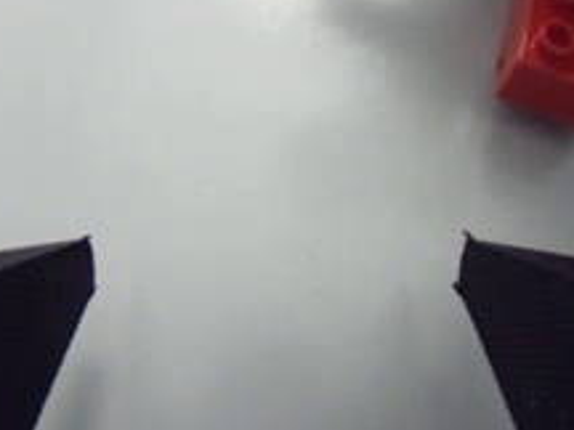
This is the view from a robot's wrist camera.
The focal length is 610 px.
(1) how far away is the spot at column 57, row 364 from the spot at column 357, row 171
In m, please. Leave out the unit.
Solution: 0.085
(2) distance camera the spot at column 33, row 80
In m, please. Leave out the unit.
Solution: 0.151
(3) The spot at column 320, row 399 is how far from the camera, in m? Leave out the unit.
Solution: 0.135
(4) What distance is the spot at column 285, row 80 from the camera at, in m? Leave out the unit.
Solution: 0.154
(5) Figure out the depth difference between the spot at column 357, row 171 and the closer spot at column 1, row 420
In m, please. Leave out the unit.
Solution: 0.069
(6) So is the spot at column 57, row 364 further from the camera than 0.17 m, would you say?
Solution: no
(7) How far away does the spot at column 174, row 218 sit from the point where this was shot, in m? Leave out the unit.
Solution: 0.144
